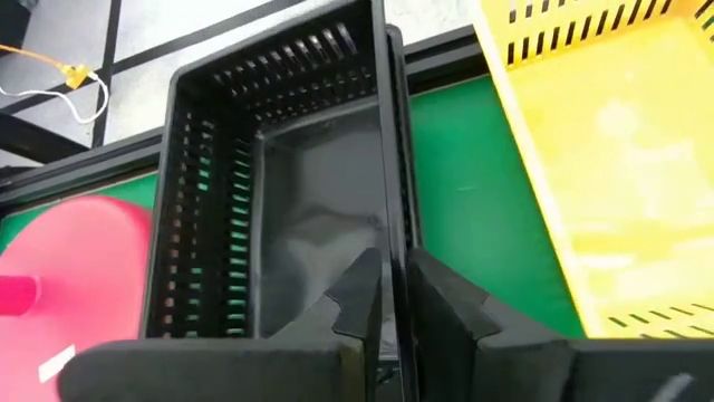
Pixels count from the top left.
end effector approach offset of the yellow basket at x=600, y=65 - 3.2 inches
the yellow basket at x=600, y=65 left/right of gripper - right
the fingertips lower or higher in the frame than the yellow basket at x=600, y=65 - lower
